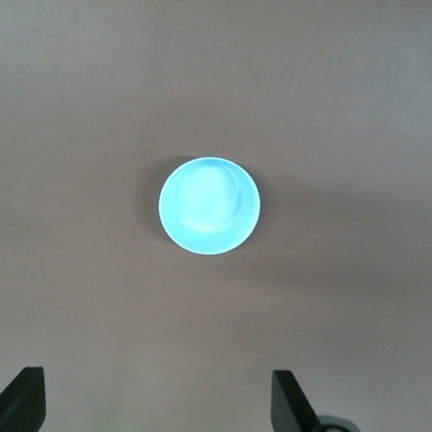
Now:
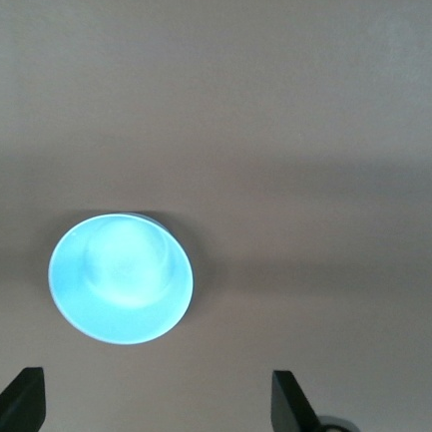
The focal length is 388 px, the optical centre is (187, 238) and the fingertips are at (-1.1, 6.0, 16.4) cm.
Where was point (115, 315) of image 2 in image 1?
[192, 235]
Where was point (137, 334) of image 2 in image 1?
[204, 250]
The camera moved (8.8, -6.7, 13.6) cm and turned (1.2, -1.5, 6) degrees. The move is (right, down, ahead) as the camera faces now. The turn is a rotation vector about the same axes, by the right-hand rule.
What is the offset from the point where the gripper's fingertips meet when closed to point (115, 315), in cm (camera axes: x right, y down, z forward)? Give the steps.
Match in image 1: (192, 235)
Lens distortion: small
Corrected for the turn = (192, 235) rotated by (-1.2, 1.5, -6) degrees = (202, 242)
Parallax in x = 202 - 115 = 87 px
Pixels from centre = 202 - 187 = 15 px
Depth = (focal length · move right - pixels from centre · move ahead) / parallax = (388 · 8.8 - 15 · 13.6) / 87 = (3414.4 - 204) / 87 = 3210.4 / 87 = 36.9 cm
Right of the camera = (x - centre x) · depth / focal length = (115 - 187) · 36.9 / 388 = -6.8 cm
Down from the camera = (y - centre y) · depth / focal length = (315 - 238) · 36.9 / 388 = 7.3 cm
From the fingertips = (right, down, depth) - fingertips = (-6.8, 7.3, 36.9) - (-1.1, 6.0, 16.4) = (-5.7, 1.3, 20.5) cm
If I closed now, would that point be between the fingertips? no
